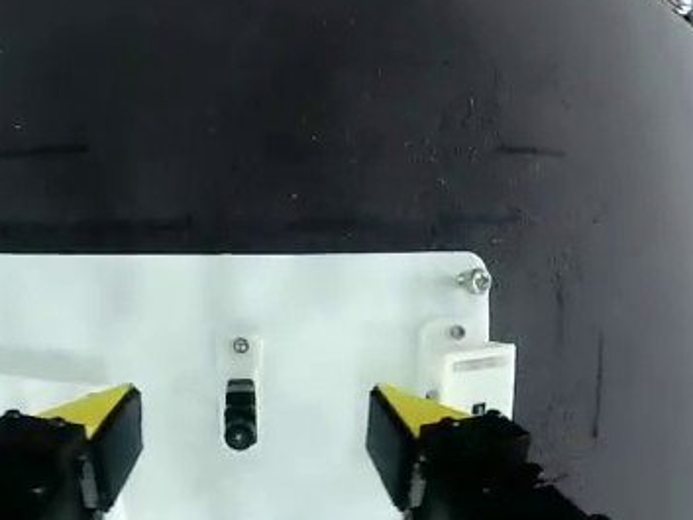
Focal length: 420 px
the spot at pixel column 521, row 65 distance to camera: 181 mm.
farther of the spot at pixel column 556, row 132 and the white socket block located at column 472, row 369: The spot at pixel column 556, row 132.
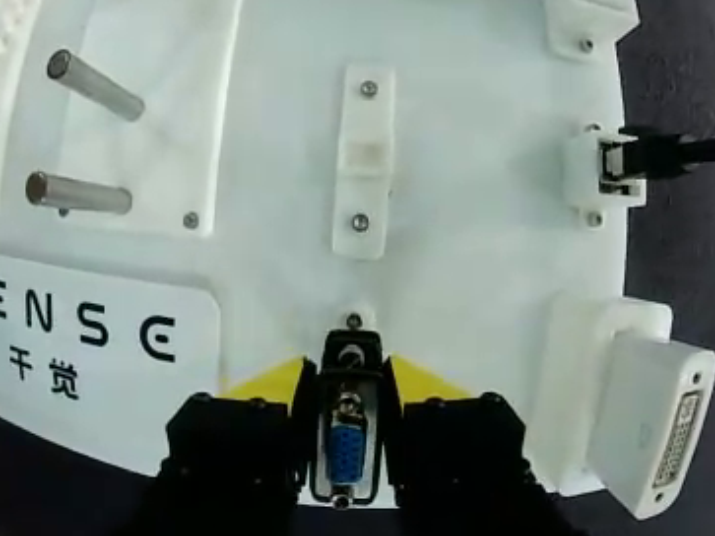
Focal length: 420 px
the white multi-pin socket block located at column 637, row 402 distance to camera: 82 mm.
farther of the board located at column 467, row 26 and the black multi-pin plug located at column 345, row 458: The board.
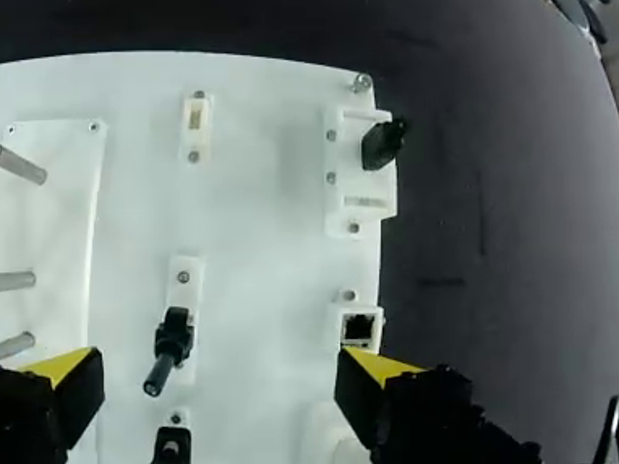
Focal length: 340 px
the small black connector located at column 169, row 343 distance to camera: 108 mm.
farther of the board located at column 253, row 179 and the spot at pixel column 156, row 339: The board located at column 253, row 179.
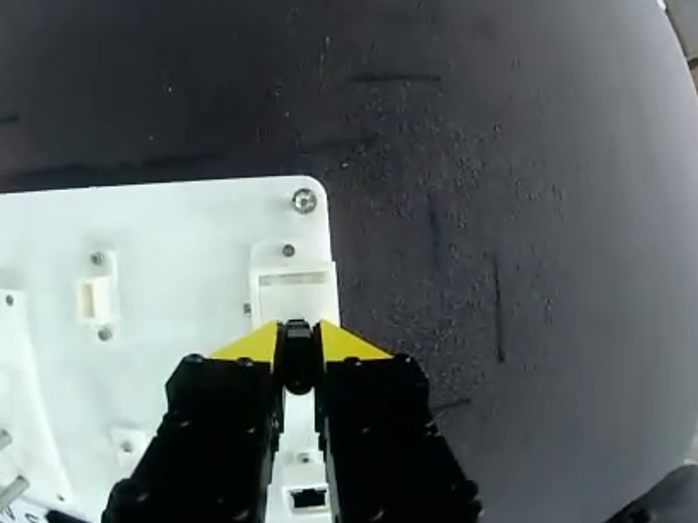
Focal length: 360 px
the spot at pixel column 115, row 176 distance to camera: 129 mm.
